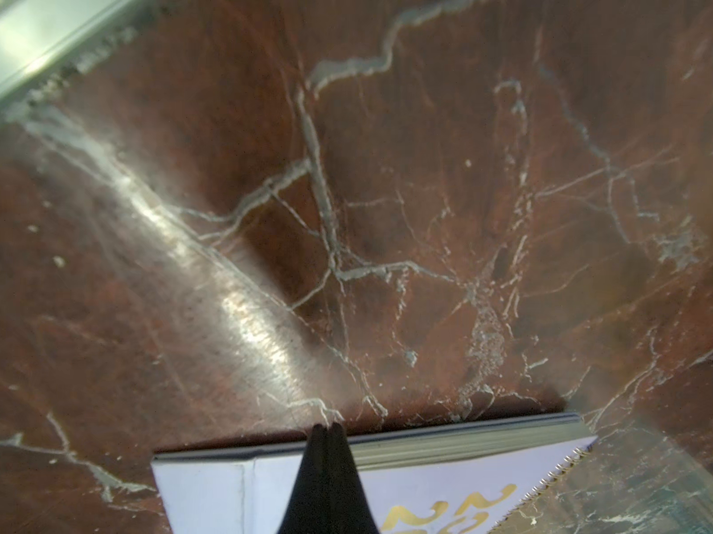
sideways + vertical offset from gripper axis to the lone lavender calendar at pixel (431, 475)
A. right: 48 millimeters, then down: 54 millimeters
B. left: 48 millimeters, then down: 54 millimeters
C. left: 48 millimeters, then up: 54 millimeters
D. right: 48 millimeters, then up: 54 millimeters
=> A. right: 48 millimeters, then down: 54 millimeters
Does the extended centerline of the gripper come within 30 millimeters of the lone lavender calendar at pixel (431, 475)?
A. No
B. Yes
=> A. No
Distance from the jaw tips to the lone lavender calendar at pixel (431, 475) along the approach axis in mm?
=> 19 millimeters
